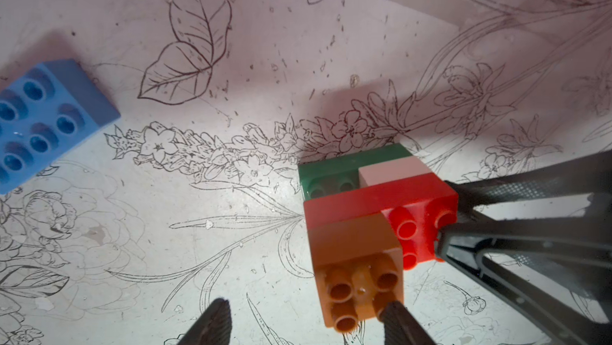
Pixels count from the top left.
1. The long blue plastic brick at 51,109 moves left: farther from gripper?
yes
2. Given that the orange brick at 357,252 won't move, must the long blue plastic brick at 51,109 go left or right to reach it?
right
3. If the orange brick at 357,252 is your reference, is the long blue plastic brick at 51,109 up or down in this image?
up
